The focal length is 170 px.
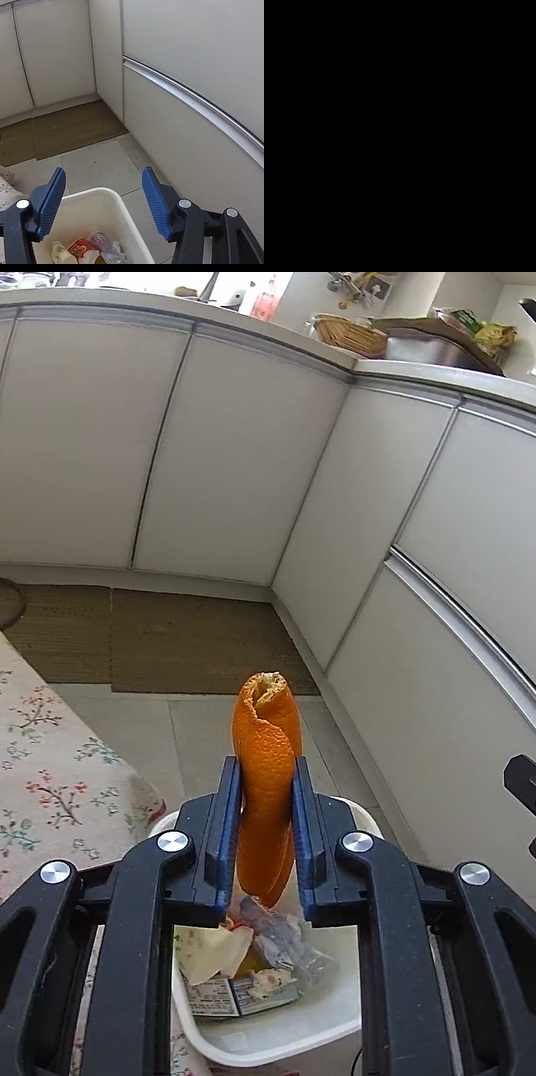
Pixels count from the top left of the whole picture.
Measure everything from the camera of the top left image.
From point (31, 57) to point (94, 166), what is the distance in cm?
65.8

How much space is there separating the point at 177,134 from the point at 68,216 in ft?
1.14

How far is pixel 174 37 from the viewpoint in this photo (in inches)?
13.51

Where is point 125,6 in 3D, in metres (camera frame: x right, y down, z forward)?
(-0.003, -0.416, 0.450)

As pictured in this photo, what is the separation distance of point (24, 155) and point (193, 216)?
0.86 meters

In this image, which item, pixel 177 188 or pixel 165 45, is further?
pixel 177 188

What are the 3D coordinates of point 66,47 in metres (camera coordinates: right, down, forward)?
(-0.341, -0.467, 0.789)

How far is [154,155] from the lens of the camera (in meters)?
0.61

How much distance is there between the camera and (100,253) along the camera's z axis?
0.38 meters

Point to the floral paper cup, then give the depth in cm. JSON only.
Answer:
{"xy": [63, 259], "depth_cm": 27.6}

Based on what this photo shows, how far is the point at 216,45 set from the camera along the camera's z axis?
0.26 meters

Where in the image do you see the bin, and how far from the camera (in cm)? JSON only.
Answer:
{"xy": [123, 209], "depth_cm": 29.6}

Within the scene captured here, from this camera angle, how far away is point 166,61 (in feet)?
1.32

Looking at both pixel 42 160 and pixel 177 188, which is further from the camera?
pixel 42 160

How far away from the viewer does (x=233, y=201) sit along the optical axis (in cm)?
30.9

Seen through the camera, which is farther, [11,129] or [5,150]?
[11,129]

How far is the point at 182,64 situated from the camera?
1.169 feet

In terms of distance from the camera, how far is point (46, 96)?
2.939 feet

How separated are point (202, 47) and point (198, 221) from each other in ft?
1.07
